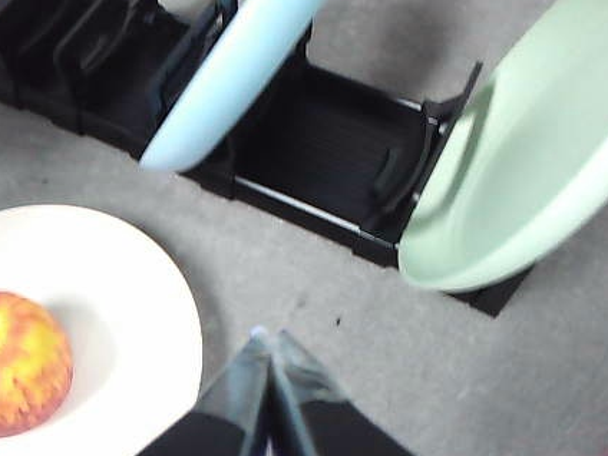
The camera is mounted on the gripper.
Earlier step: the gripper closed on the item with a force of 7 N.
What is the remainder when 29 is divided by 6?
5
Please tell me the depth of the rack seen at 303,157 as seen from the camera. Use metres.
0.431 m or so.
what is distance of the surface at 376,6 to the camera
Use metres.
The depth is 0.501 m.
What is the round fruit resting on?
A white plate
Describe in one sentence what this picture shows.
A gripper is above a grey surface with a round red-and-yellow fruit on a white plate, beside a black rack holding a light blue dish and a pale green dish.
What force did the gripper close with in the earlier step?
7 N
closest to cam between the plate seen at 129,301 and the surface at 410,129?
The plate seen at 129,301 is nearer the lens.
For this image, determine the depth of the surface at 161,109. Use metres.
Around 0.366 m.
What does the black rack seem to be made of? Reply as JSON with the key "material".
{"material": "plastic"}
